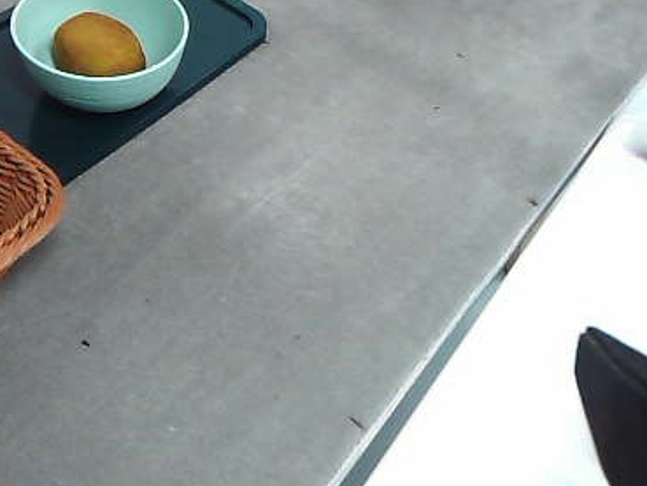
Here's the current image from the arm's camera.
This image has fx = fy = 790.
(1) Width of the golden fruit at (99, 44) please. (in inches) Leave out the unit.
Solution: 2.4
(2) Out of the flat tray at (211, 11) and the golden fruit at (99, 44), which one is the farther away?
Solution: flat tray
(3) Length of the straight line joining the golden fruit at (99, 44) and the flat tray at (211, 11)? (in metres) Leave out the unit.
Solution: 0.140
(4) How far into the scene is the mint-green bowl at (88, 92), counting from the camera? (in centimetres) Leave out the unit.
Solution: 53.7
